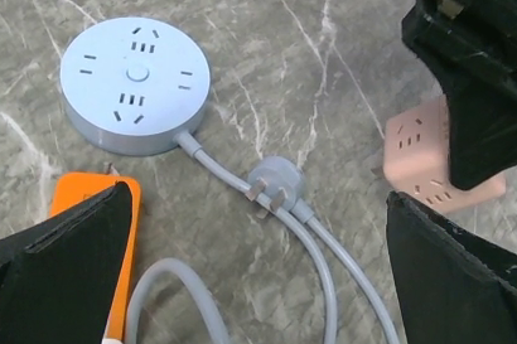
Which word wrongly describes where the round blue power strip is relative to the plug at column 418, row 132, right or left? Right
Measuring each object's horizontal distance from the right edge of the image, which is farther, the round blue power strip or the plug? The round blue power strip
